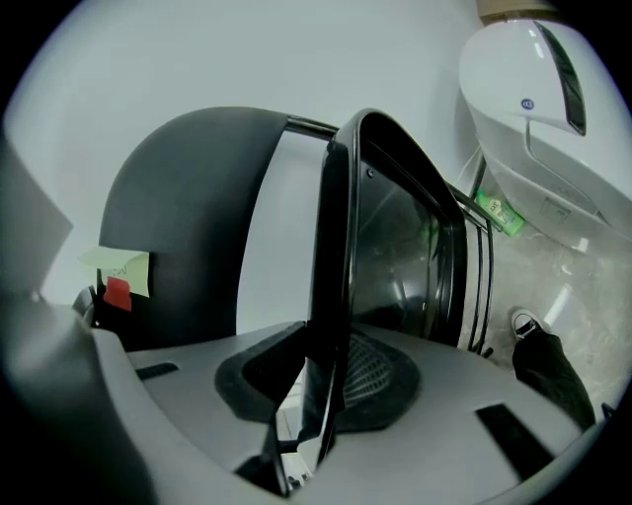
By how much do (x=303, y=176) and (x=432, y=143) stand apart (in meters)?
0.362

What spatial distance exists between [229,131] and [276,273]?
26.8 centimetres

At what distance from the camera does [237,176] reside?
0.176 m

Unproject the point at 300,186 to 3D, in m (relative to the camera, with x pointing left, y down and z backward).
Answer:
(0.031, -0.114, -0.264)

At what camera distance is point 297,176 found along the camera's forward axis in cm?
25.4

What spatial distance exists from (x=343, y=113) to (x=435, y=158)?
0.295 m

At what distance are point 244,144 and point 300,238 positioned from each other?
0.194 meters

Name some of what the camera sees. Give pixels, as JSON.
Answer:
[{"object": "shoe", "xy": [525, 323]}, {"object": "pale green note", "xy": [120, 265]}]

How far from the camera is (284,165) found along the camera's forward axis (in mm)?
239

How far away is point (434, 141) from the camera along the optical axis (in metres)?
0.288

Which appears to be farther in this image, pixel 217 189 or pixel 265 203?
pixel 265 203

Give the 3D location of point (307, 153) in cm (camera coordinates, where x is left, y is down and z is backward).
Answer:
(1.7, -16.9, -23.9)

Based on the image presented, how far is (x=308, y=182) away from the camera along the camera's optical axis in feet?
0.866

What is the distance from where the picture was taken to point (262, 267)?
0.976 feet

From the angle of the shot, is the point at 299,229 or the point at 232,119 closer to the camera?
the point at 232,119

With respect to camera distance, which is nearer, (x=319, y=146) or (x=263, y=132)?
(x=263, y=132)

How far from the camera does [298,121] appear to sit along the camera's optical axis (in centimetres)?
17.9

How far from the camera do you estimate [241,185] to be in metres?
0.181
